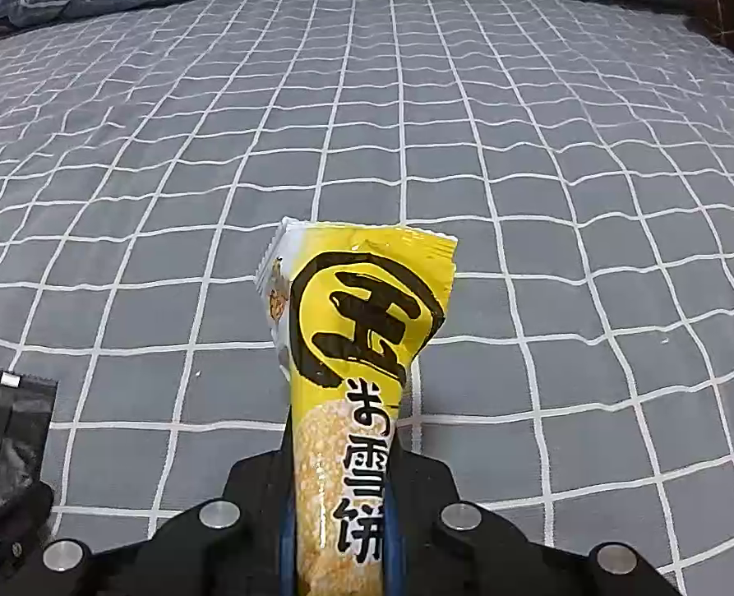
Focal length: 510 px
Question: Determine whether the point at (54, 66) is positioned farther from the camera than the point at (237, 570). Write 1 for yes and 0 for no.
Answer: 1

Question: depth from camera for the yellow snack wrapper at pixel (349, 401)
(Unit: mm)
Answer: 92 millimetres

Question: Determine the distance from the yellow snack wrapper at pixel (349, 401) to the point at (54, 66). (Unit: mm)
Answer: 631 millimetres

